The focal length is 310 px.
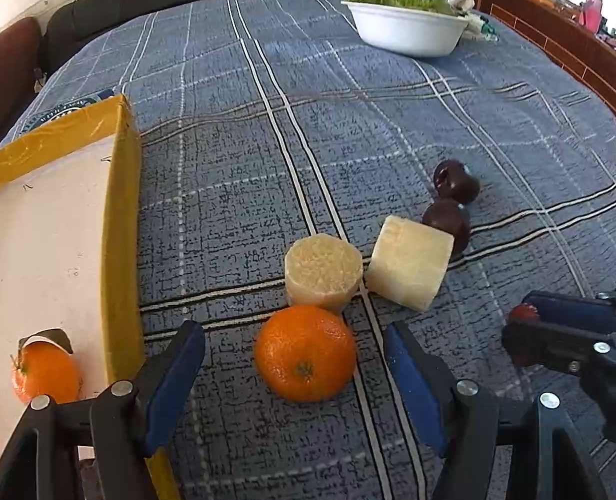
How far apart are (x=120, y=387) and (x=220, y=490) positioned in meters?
0.067

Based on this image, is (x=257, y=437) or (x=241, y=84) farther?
(x=241, y=84)

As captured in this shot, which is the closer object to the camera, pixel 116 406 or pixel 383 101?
pixel 116 406

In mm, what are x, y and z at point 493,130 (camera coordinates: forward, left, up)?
(218, -162, 102)

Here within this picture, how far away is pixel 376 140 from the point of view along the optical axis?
0.200 m

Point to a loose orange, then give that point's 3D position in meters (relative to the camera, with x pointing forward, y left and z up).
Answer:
(305, 360), at (0.099, 0.001, -0.037)

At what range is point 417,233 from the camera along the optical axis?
121mm

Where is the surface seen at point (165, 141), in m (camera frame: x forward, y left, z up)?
(0.207, 0.109, 0.083)

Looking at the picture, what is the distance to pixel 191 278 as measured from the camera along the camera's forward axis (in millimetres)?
147

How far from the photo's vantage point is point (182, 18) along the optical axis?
391 mm

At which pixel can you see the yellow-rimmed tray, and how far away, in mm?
[124,228], 133 mm

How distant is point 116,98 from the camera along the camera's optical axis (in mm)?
179

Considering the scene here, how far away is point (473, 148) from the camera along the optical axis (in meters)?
0.202

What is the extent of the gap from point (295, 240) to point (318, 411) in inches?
3.38

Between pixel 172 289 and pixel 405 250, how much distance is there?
0.366 feet

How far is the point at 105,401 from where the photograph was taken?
2.45 inches

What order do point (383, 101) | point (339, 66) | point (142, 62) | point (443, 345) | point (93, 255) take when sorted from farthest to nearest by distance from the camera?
1. point (142, 62)
2. point (339, 66)
3. point (383, 101)
4. point (93, 255)
5. point (443, 345)

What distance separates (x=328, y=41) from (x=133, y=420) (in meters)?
0.350

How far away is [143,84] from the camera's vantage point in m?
0.262
